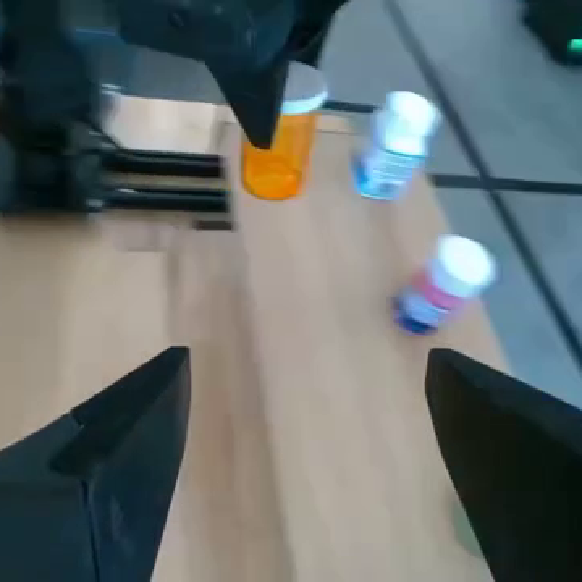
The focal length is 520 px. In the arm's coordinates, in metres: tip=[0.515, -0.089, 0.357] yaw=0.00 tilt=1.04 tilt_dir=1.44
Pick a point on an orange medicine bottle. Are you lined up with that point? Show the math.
Orange medicine bottle: pixel (277, 164)
Going straight down, the gripper lands: below the picture
Offset right in the picture ≈ 0.020 m
Offset up in the picture ≈ 0.182 m
Picture right, in the arm's axes = (cos(yaw), sin(yaw)) = (cos(0.00), sin(0.00)) = (1.000, 0.000)
Picture up, in the arm's axes = (-sin(yaw), cos(yaw)) = (0.000, 1.000)
Move = offset right × picture right + offset up × picture up = 0.020 × (1.000, 0.000) + 0.182 × (0.000, 1.000) = (0.020, 0.182) m
Target = tip + move = (0.515, -0.089) + (0.020, 0.182) = (0.535, 0.093) m
Length of the move = √(0.020² + 0.182²) = 0.183 m
Lined up (within 0.02 m)? 0.183 ≥ 0.02, so no
